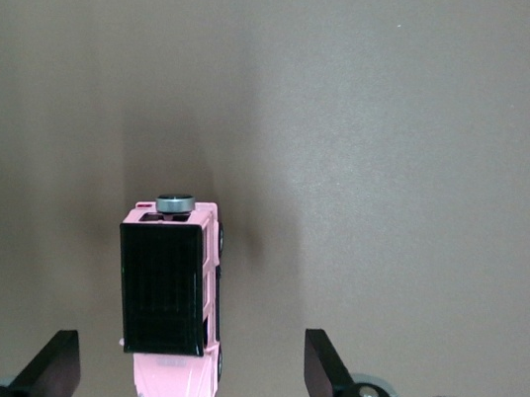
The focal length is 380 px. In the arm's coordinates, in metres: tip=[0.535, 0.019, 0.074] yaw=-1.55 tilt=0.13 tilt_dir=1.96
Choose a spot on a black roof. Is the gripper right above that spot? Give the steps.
Black roof: at (162, 285)
Where the gripper would land: (203, 307)
Error right in the picture ≈ -0.020 m
Error up in the picture ≈ 0.011 m
Picture right, in the arm's axes = (cos(yaw), sin(yaw)) = (cos(-1.55), sin(-1.55)) = (0.021, -1.000)
Picture up, in the arm's axes = (-sin(yaw), cos(yaw)) = (1.000, 0.021)
Move = error right * picture right + error up * picture up = -0.020 * (0.021, -1.000) + 0.011 * (1.000, 0.021) = (0.011, 0.020) m
Target = tip + move = (0.535, 0.019) + (0.011, 0.020) = (0.546, 0.039) m
Distance to move = sqrt(0.011^2 + 0.020^2) = 0.023 m
Lined up (within 0.02 m)? 0.023 >= 0.02, so no
